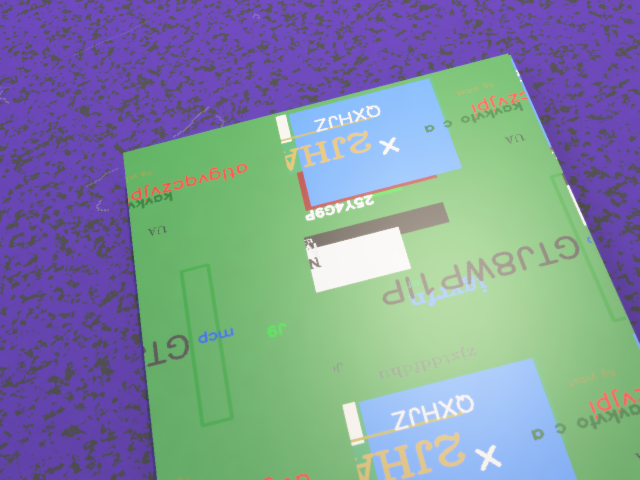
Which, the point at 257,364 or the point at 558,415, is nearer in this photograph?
the point at 558,415

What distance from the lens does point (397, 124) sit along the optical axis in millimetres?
443

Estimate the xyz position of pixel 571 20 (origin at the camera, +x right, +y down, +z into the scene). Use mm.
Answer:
(103, -90, 481)

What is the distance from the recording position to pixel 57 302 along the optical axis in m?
0.433

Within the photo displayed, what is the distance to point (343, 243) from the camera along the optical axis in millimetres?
412

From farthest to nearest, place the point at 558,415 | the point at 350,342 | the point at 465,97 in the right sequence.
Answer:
the point at 465,97, the point at 350,342, the point at 558,415

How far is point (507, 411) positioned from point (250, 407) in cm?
8.1

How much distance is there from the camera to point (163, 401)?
1.256 ft

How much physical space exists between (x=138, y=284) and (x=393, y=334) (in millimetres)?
95

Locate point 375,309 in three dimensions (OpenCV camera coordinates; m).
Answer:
(0.018, 0.023, 0.391)

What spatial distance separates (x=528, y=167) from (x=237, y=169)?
108mm

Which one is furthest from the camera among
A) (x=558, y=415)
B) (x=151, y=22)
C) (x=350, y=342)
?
(x=151, y=22)

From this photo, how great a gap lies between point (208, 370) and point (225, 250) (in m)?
0.050

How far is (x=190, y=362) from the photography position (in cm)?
39.1

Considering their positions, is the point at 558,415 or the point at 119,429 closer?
the point at 558,415

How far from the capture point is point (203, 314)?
0.402 m

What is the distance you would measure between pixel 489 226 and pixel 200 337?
10.6cm

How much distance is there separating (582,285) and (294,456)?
0.109m

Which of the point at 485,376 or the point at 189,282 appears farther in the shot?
the point at 189,282

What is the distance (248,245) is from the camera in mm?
418

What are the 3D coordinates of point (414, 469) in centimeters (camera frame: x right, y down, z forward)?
(2.8, 6.8, 35.2)

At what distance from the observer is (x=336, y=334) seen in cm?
38.8

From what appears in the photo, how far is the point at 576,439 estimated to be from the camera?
13.74 inches
